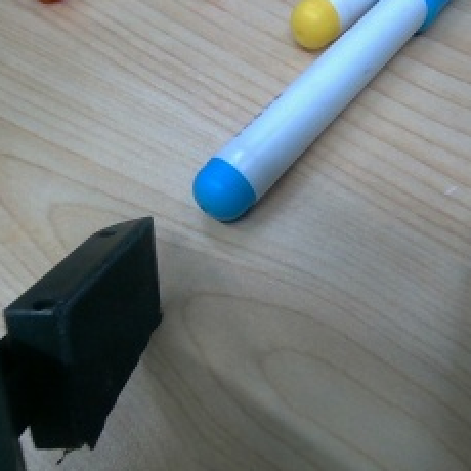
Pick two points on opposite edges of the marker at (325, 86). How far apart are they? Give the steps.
Physical size ≈ 1.4 cm
Edges: (308, 68), (345, 106)
Apparent size = √((345 − 308)² + (106 − 68)²) = 53 px
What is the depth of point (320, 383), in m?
0.10
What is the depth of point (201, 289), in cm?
10.5
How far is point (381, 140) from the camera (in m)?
0.12
